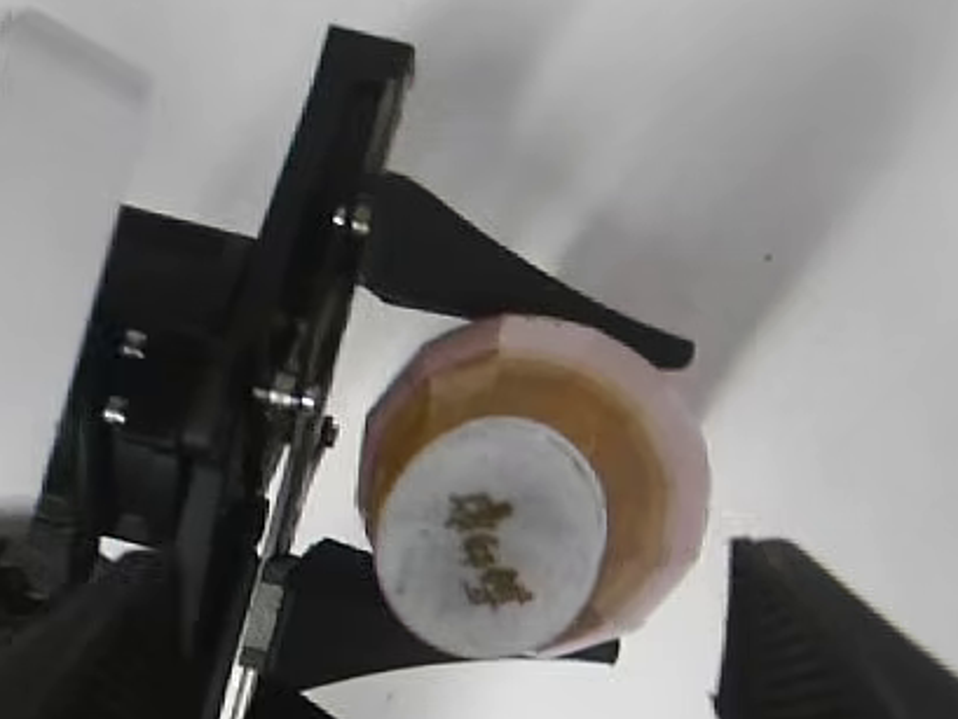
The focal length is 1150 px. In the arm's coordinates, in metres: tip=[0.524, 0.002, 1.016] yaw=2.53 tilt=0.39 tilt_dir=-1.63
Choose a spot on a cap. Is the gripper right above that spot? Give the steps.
Cap: pixel (490, 528)
Spot straight below the gripper: (489, 581)
Offset right in the image ~ 0.000 m
Offset up in the image ~ 0.006 m
Image right, in the arm's axes = (cos(yaw), sin(yaw)) = (cos(2.53), sin(2.53)) = (-0.819, 0.574)
Image up, in the arm's axes = (-sin(yaw), cos(yaw)) = (-0.574, -0.819)
Move = offset right * image right + offset up * image up = 0.000 * (-0.819, 0.574) + 0.006 * (-0.574, -0.819) = (-0.003, -0.005) m
Target = tip + move = (0.524, 0.002) + (-0.003, -0.005) = (0.521, -0.003) m
Distance to move = sqrt((-0.003)**2 + (-0.005)**2) = 0.006 m
Lined up (within 0.02 m)? 0.006 < 0.02, so yes
